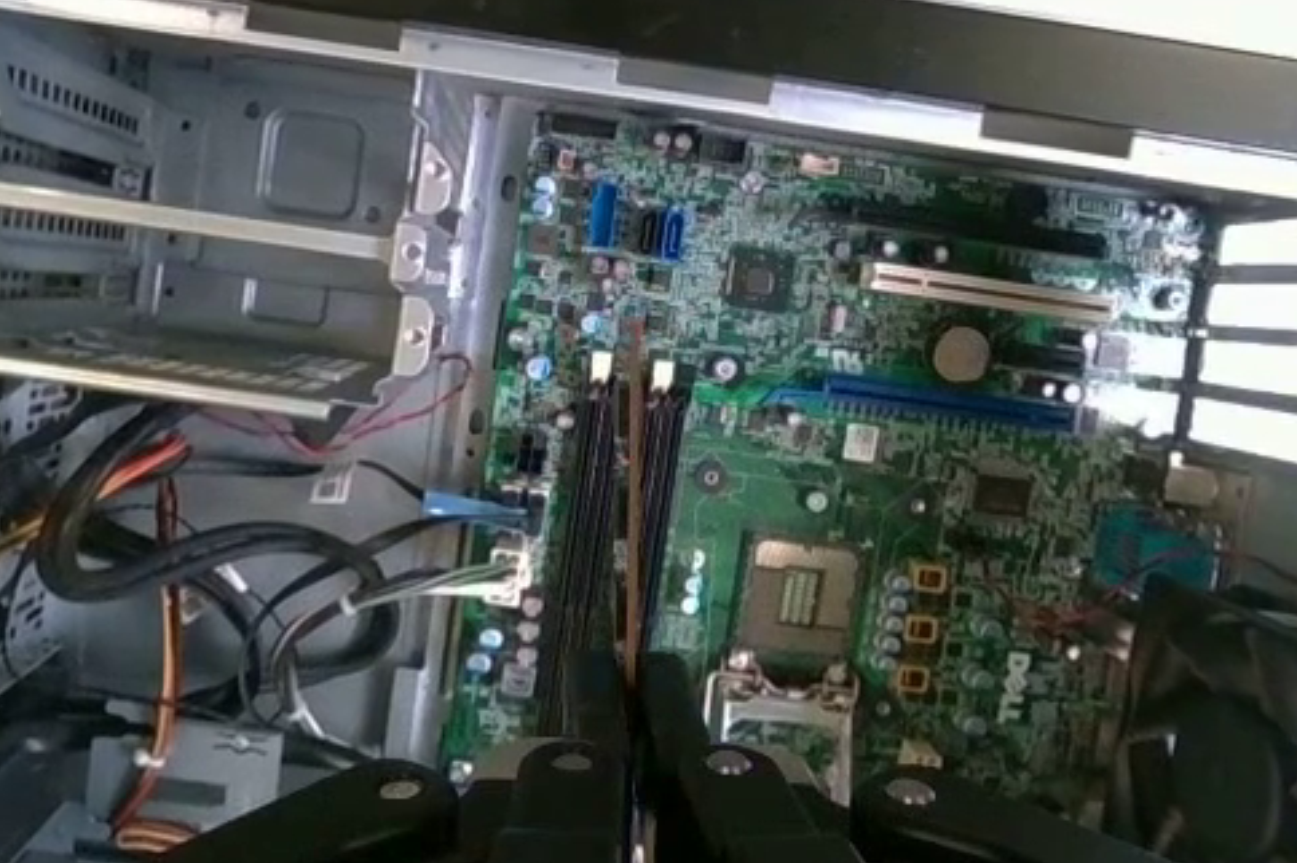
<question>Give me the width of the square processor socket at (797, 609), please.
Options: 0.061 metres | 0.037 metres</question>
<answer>0.037 metres</answer>
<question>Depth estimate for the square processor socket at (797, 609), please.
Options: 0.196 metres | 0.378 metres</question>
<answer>0.378 metres</answer>
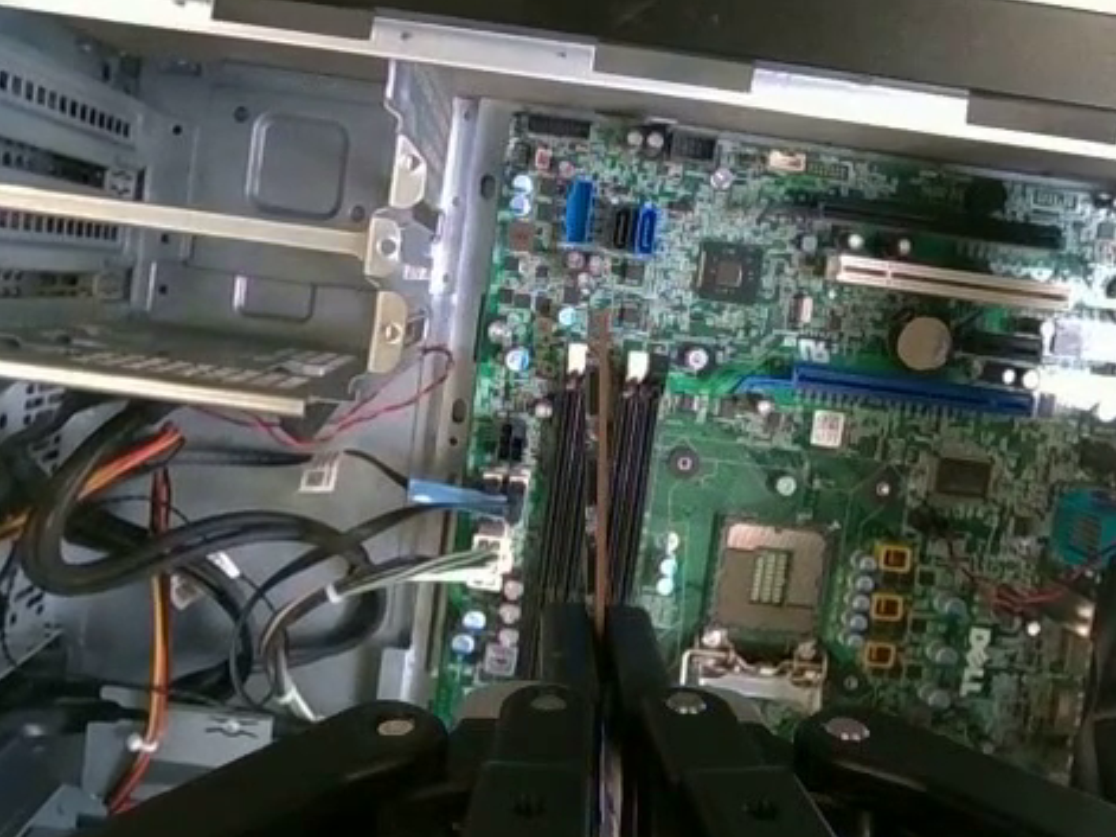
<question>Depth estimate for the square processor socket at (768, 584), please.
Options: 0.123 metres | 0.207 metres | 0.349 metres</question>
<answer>0.349 metres</answer>
